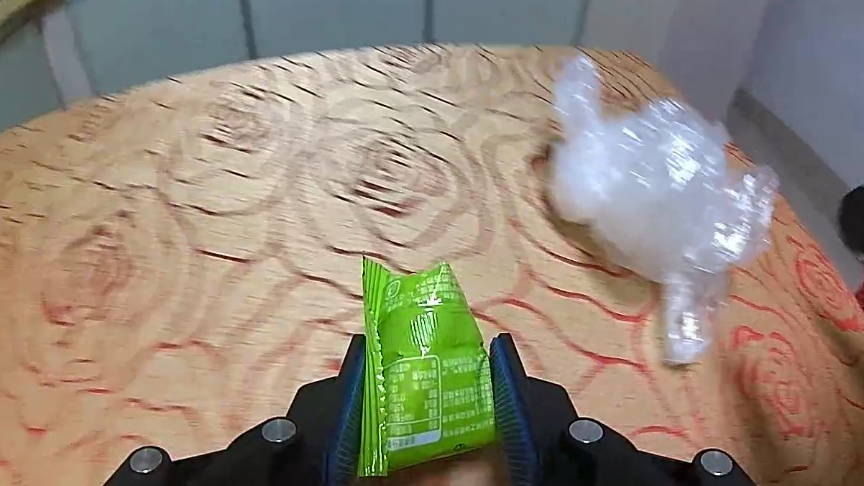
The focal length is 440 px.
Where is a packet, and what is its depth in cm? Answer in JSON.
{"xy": [428, 367], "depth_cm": 10.0}
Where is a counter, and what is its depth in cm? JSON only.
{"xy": [139, 281], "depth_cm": 17.2}
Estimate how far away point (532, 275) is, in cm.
18.3
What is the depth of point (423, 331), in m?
0.105
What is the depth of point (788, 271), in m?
0.186
